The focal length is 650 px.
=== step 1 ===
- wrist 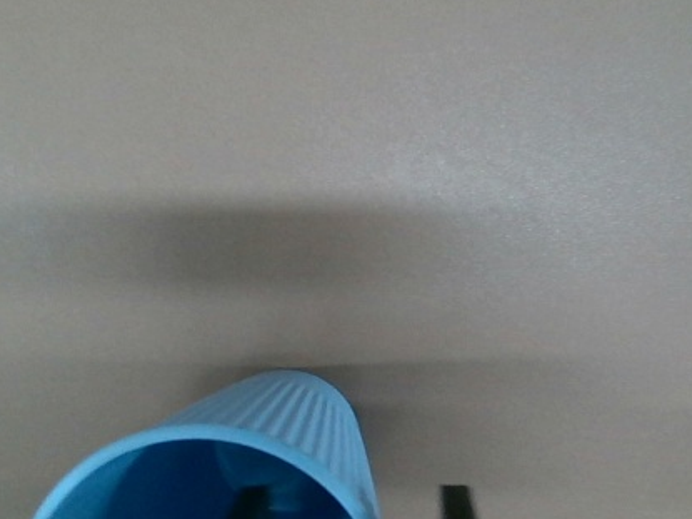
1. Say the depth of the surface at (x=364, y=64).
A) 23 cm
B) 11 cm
A)
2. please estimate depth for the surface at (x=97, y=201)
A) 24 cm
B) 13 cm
A)
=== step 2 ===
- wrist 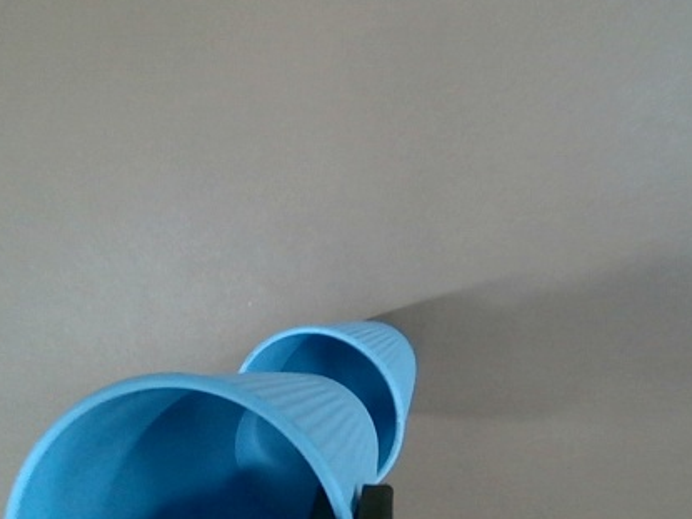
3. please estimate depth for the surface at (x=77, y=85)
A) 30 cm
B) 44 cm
B)
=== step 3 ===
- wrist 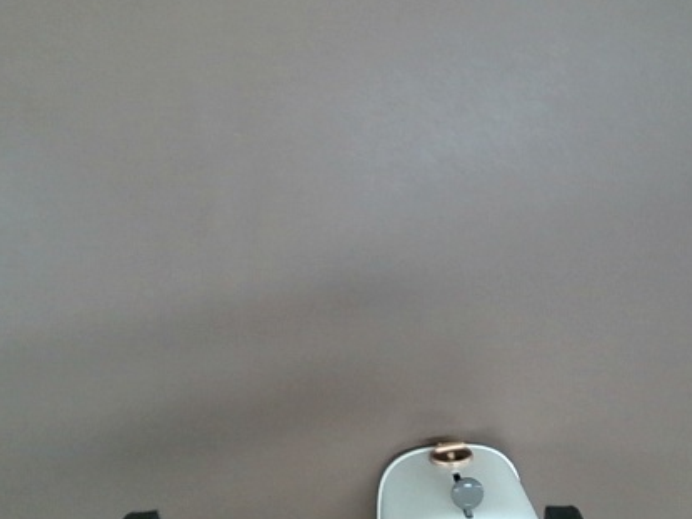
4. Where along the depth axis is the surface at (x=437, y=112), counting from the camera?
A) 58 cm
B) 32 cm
A)
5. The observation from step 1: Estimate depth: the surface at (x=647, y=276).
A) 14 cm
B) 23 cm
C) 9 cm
B)
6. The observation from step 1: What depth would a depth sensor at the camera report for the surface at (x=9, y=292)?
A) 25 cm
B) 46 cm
A)
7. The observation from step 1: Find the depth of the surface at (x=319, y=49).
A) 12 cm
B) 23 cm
B)
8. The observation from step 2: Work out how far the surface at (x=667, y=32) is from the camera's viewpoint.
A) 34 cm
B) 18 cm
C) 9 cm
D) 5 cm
A)
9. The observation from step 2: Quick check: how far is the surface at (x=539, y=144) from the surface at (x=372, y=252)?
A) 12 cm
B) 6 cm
A)
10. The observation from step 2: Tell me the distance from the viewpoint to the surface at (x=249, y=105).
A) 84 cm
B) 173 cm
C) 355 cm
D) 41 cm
D)
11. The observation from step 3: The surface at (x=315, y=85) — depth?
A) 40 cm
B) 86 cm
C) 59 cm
C)
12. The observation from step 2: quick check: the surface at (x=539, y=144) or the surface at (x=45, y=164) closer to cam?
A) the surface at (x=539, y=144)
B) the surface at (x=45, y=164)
A)
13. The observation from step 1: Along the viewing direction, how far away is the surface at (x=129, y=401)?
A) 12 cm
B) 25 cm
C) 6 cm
B)
